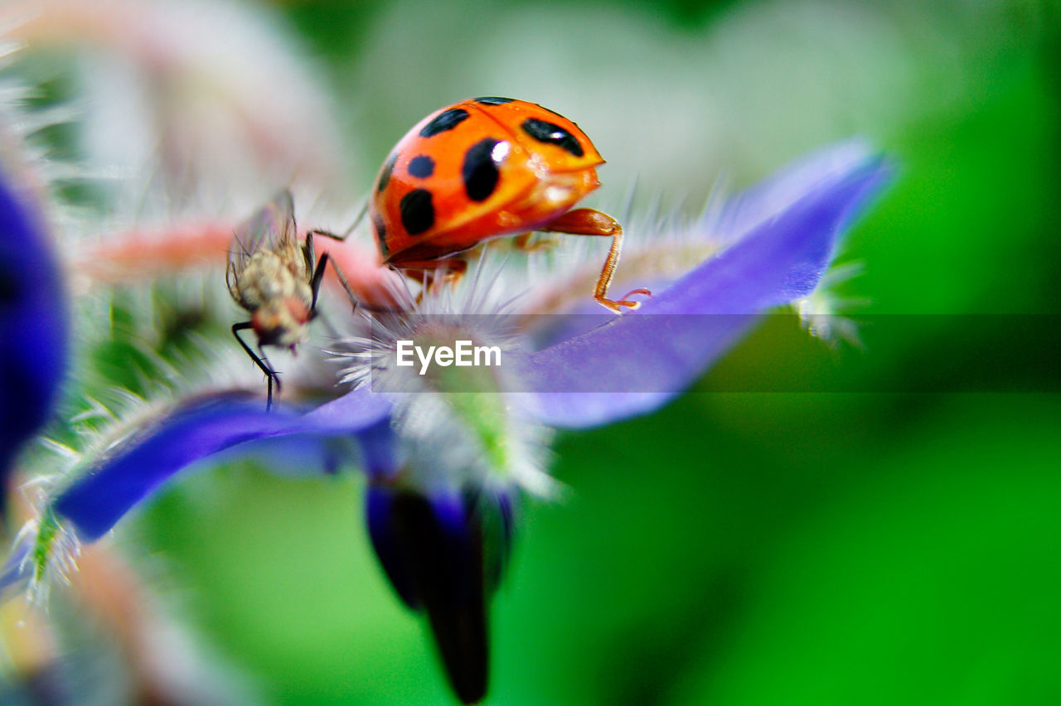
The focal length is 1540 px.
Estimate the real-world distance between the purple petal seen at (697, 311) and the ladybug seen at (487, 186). 0.7 centimeters
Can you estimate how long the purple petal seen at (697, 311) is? 1.2 centimeters
